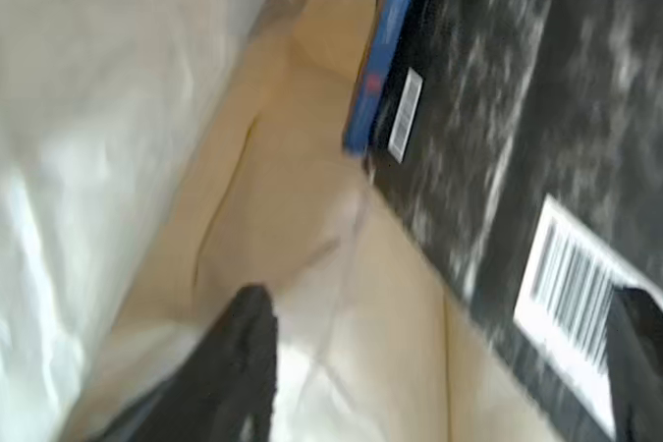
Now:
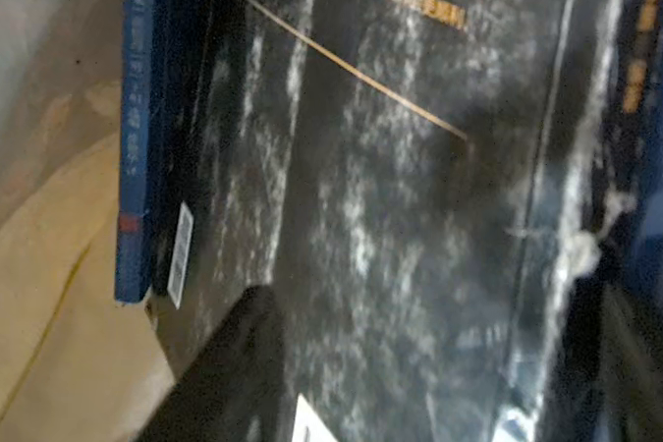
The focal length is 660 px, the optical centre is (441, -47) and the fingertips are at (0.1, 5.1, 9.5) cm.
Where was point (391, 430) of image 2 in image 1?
[644, 210]
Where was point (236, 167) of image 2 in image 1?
[481, 28]
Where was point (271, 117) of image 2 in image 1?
out of view
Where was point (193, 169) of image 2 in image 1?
[425, 41]
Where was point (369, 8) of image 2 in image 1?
out of view
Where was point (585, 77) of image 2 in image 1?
out of view
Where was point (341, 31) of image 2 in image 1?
out of view
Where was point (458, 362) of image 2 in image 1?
out of view
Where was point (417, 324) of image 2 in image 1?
out of view
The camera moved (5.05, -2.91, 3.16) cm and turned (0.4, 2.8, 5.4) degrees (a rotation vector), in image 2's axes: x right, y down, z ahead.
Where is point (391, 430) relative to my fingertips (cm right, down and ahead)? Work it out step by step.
Same point in image 1: (644, 210)
Lens distortion: small
Without the rotation = (644, 210) rotated by (-0.4, -2.8, -5.4) degrees = (633, 193)
Disparity in x = 633 − 391 = 242 px
Pixels from centre = 633 − 441 = 192 px
Depth = (focal length × move right − pixels from centre × move ahead) ÷ disparity = (660 × 5.05 − 192 × 3.16) ÷ 242 = (3333 − 606.72) ÷ 242 = 2726.28 ÷ 242 = 11.3 cm
Right of the camera ≈ -0.9 cm
Down from the camera ≈ 7.7 cm
From the fingertips = (right, down, depth) − fingertips = (-0.9, 7.7, 11.3) − (0.1, 5.1, 9.5) = (-1.0, 2.6, 1.8) cm
Between the fingers? no
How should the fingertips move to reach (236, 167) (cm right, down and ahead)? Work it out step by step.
Same point in image 1: (481, 28)
Lens distortion: small
Without the rotation = (481, 28) rotated by (-0.4, -2.8, -5.4) degrees = (456, 30)
Disparity in x = 456 − 236 = 220 px
Pixels from centre = 456 − 441 = 15 px
Depth = (focal length × move right − pixels from centre × move ahead) ÷ disparity = (660 × 5.05 − 15 × 3.16) ÷ 220 = (3333 − 47.4) ÷ 220 = 3285.6 ÷ 220 = 14.9 cm
Right of the camera ≈ -4.7 cm
Down from the camera ≈ 4.5 cm
From the fingertips = (right, down, depth) − fingertips = (-4.7, 4.5, 14.9) − (0.1, 5.1, 9.5) = (-4.8, -0.6, 5.4) cm
Between the fingers? no
